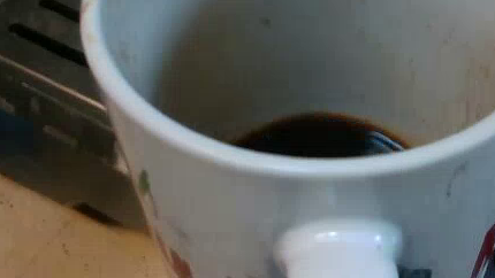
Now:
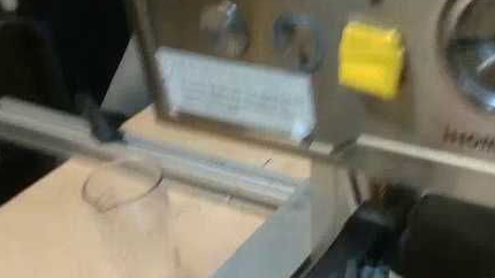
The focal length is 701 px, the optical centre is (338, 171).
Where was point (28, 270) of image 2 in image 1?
out of view
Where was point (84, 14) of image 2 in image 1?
out of view
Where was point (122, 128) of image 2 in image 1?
out of view
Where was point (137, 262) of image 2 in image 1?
out of view
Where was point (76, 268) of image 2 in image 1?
out of view
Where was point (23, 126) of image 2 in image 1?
out of view
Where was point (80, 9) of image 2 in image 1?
out of view
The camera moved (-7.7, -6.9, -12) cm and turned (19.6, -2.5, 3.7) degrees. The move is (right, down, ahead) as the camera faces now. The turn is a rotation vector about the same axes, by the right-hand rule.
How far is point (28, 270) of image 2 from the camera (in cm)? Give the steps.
Same point in image 1: out of view, so can't triangulate
Estimated depth: about 58.8 cm
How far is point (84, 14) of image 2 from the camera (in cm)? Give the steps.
Same point in image 1: out of view, so can't triangulate
Estimated depth: about 121.9 cm
